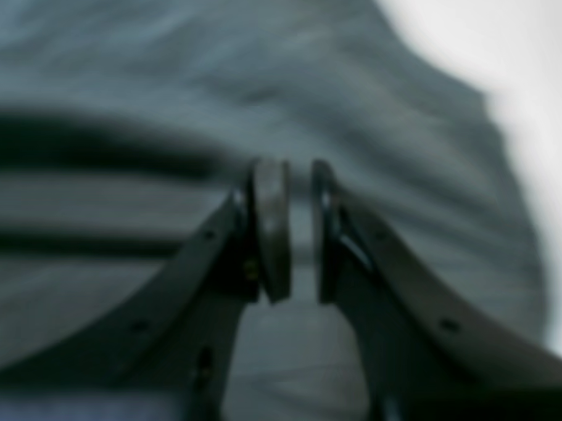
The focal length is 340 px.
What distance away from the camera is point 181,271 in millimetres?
73

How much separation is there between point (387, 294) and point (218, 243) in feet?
0.132

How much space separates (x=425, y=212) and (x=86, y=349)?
0.501ft

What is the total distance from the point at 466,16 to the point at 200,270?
222 millimetres

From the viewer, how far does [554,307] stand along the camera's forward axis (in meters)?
0.172

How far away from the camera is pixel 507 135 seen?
0.609ft

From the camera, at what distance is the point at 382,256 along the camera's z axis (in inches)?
2.90

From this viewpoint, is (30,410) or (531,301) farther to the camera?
(531,301)

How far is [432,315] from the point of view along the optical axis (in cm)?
5.7

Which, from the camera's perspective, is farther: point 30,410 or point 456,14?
point 456,14

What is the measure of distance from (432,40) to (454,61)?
18 mm

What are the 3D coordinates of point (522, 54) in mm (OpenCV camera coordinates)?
(146, -95, 196)

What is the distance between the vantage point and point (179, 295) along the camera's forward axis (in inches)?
2.58

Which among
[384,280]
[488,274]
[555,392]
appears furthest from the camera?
[488,274]

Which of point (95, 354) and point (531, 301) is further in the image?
point (531, 301)

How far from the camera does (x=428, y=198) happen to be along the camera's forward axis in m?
0.166

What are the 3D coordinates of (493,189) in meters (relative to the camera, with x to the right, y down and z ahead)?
(0.116, -0.011, 0.178)

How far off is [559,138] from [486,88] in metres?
0.052

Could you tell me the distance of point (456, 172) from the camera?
17.0 cm

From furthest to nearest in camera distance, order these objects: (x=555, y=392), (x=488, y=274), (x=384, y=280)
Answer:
1. (x=488, y=274)
2. (x=384, y=280)
3. (x=555, y=392)

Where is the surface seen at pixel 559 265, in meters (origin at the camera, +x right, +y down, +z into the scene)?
(0.152, 0.030, 0.176)

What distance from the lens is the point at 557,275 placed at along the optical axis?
0.175m
